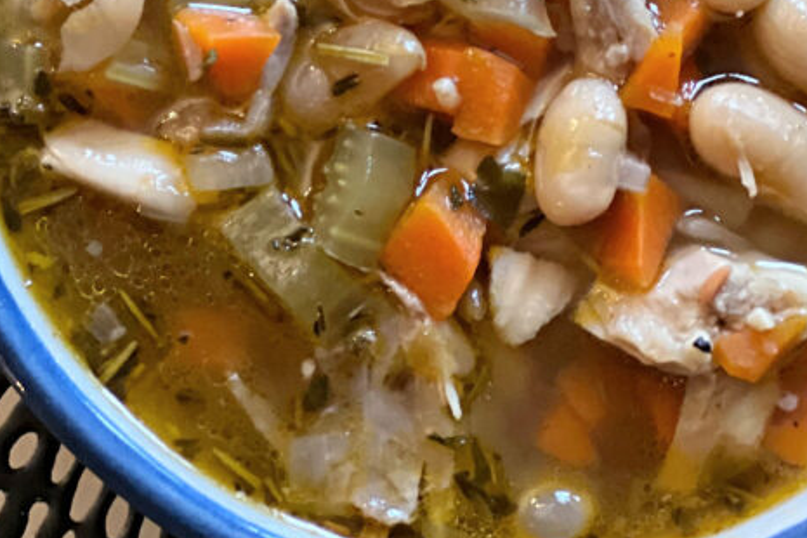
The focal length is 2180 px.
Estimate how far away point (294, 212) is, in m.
0.256
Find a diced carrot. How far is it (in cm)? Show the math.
Location: (436, 249)
Endpoints: (429, 313), (450, 181)
Span in the image = sqrt((450 - 429)^2 + (313 - 181)^2) = 134 px
Actual span ≈ 1.6 cm
Distance = focal length * actual span / span in the image = 2180 * 1.6 / 134 = 26.0 cm
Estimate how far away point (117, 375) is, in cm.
25.7
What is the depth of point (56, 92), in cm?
25.6
